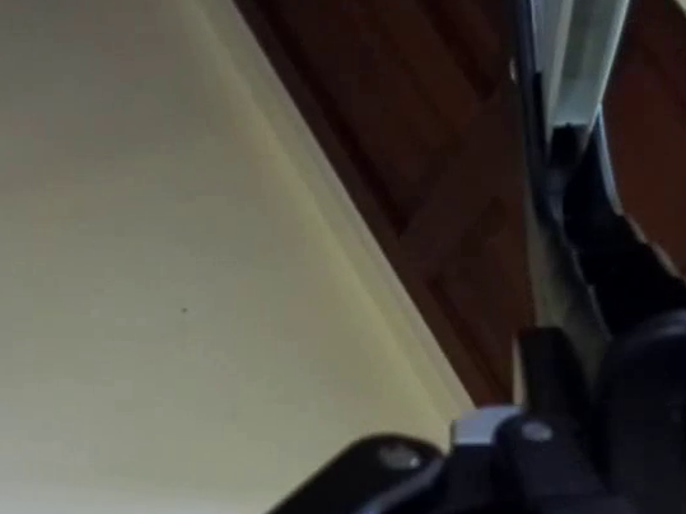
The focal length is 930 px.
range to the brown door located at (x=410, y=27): 155 cm.
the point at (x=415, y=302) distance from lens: 177 cm.
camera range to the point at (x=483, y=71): 141 cm.
